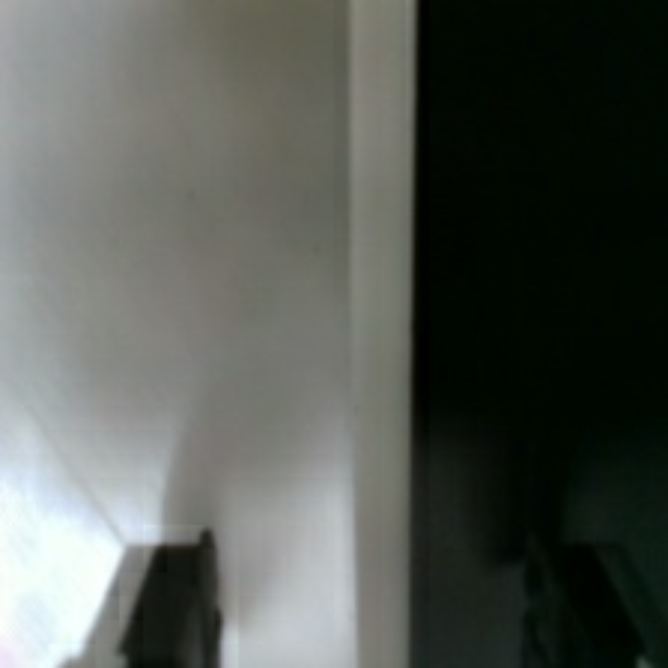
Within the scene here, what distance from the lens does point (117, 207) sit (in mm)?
89

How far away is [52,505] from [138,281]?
34 mm

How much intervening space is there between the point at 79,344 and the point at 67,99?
0.086ft

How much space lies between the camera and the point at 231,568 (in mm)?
100

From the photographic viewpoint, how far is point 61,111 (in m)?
0.086

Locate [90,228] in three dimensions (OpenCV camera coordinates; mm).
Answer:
(-47, -11, 90)

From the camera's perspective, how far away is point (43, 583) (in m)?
0.100

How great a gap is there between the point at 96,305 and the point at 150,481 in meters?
0.022

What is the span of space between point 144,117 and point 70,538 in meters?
0.052

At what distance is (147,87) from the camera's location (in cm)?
8.6

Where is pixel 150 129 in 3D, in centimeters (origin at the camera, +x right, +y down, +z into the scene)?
(-3.5, -2.1, 8.7)

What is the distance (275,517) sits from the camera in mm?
99

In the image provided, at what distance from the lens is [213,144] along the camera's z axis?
0.088 meters

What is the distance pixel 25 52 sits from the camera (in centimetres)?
8.4

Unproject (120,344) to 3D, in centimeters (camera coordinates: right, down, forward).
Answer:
(-4.3, 0.2, 9.3)

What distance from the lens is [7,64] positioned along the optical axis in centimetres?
8.4
